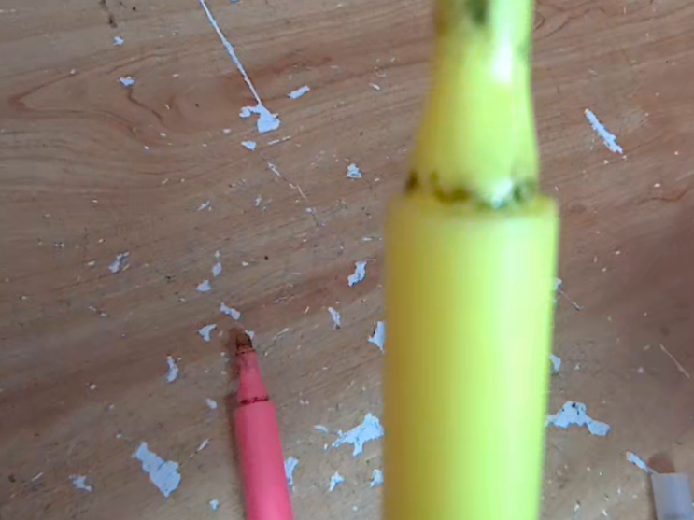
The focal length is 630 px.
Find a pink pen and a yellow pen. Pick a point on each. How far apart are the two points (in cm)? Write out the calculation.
Pink pen: pixel (255, 415), depth ≈ 23.0 cm
Yellow pen: pixel (473, 217), depth ≈ 5.1 cm
Offset in the image plane ≈ 9.1 cm
Depth offset = 23.0 − 5.1 = 17.9 cm
Distance = √(offset in the image plane² + depth offset²) = √(9.1² + 17.9²) = 20.1 cm
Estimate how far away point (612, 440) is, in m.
0.28
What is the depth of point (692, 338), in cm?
31.2
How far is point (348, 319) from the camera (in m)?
0.26
